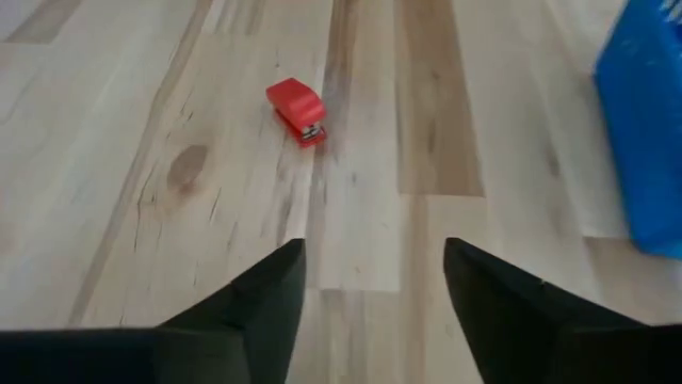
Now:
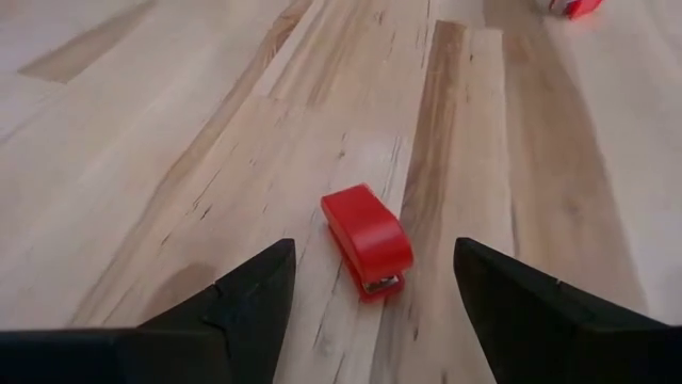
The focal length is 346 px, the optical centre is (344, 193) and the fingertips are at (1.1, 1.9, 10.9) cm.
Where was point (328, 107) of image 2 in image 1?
[262, 32]
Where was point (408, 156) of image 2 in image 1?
[324, 58]
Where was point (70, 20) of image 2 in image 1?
out of view
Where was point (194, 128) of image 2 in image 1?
[165, 64]
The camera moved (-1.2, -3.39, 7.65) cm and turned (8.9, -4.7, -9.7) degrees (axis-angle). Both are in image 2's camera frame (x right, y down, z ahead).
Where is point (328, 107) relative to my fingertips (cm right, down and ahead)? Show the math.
Same point in image 1: (262, 32)
Lens distortion: small
With the camera's turn undone = (262, 32) rotated by (-8.9, 4.7, 9.7) degrees = (317, 87)
Parallax in y = 87 - 107 = -20 px
Pixels from centre = 87 - 193 = -106 px
Depth = (focal length · move down - pixels from centre · move ahead) / parallax = (346 · (-3.39) - (-106) · 7.65) / (-20) = (-1172.94 - (-810.9)) / (-20) = -362.04 / (-20) = 18.1 cm
Right of the camera = (x - centre x) · depth / focal length = (328 - 344) · 18.1 / 346 = -0.8 cm
Down from the camera = (y - centre y) · depth / focal length = (107 - 193) · 18.1 / 346 = -4.5 cm
Offset = (right, down, depth) - fingertips = (-0.8, -4.5, 18.1) - (1.1, 1.9, 10.9) = (-1.9, -6.4, 7.2) cm
Between the fingers? no
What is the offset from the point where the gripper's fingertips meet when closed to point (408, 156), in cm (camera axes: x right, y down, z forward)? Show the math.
Same point in image 1: (324, 58)
Lens distortion: small
With the camera's turn undone = (324, 58) rotated by (-8.9, 4.7, 9.7) degrees = (370, 118)
Parallax in x = 370 - 408 = -38 px
Pixels from centre = 370 - 344 = 26 px
Depth = (focal length · move right - pixels from centre · move ahead) / parallax = (346 · (-1.2) - 26 · 7.65) / (-38) = (-415.2 - 198.9) / (-38) = -614.1 / (-38) = 16.2 cm
Right of the camera = (x - centre x) · depth / focal length = (408 - 344) · 16.2 / 346 = 3.0 cm
Down from the camera = (y - centre y) · depth / focal length = (156 - 193) · 16.2 / 346 = -1.7 cm
Offset = (right, down, depth) - fingertips = (3.0, -1.7, 16.2) - (1.1, 1.9, 10.9) = (1.9, -3.6, 5.3) cm
Between the fingers? no
